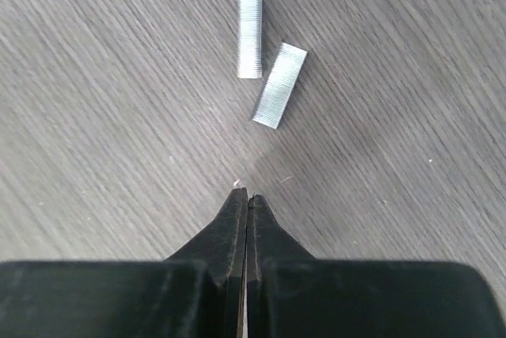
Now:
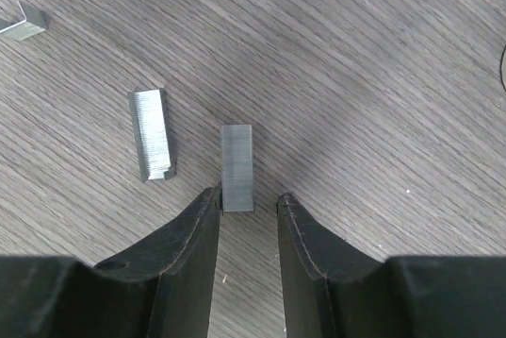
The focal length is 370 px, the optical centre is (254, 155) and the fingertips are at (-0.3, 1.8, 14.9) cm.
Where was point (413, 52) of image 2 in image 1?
[487, 27]
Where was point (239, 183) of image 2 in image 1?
[277, 100]
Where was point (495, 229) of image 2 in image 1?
[500, 225]
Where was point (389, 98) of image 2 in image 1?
[446, 66]
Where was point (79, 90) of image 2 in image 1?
out of view
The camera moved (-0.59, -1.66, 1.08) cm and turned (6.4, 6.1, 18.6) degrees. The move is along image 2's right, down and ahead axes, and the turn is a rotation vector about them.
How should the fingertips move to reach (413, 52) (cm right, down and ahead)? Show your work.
Same point in image 1: (487, 27)
Lens distortion: small
Corrected for the turn = (487, 27) rotated by (-6.4, -6.1, -18.6) degrees = (387, 22)
Shift in y = 22 - 52 = -30 px
Pixels from centre = 22 - 155 = -133 px
Depth = (focal length × move down - pixels from centre × move ahead) / shift = (370 × (-1.66) - (-133) × 1.08) / (-30) = (-614.2 - (-143.64)) / (-30) = -470.56 / (-30) = 15.7 cm
Right of the camera = (x - centre x) × depth / focal length = (413 - 254) × 15.7 / 370 = 6.7 cm
Down from the camera = (y - centre y) × depth / focal length = (52 - 155) × 15.7 / 370 = -4.4 cm
From the fingertips = (right, down, depth) - fingertips = (6.7, -4.4, 15.7) - (-0.3, 1.8, 14.9) = (7.0, -6.2, 0.8) cm
Would the fingertips close on that exact spot? no
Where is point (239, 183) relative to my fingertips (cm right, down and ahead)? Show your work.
Same point in image 1: (277, 100)
Lens distortion: small
Corrected for the turn = (277, 100) rotated by (-6.4, -6.1, -18.6) degrees = (226, 143)
Shift in y = 143 - 183 = -40 px
Pixels from centre = 143 - 155 = -12 px
Depth = (focal length × move down - pixels from centre × move ahead) / shift = (370 × (-1.66) - (-12) × 1.08) / (-40) = (-614.2 - (-12.96)) / (-40) = -601.24 / (-40) = 15.0 cm
Right of the camera = (x - centre x) × depth / focal length = (239 - 254) × 15.0 / 370 = -0.6 cm
Down from the camera = (y - centre y) × depth / focal length = (183 - 155) × 15.0 / 370 = 1.1 cm
From the fingertips = (right, down, depth) - fingertips = (-0.6, 1.1, 15.0) - (-0.3, 1.8, 14.9) = (-0.3, -0.7, 0.1) cm
Would the fingertips close on that exact spot? maybe
